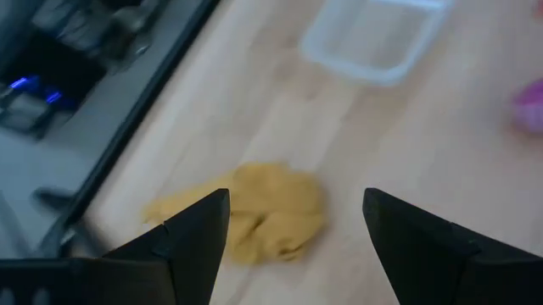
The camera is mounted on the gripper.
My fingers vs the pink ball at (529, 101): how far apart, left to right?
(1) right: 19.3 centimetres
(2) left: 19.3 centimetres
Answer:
1
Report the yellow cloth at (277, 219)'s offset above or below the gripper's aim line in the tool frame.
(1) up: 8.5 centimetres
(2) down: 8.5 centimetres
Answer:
2
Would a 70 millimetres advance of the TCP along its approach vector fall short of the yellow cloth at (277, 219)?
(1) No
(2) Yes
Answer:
2
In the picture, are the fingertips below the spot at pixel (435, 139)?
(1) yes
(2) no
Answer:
1
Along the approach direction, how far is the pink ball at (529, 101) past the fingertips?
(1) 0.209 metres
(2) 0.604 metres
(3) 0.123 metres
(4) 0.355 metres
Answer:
3
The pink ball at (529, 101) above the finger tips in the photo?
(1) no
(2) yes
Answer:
2
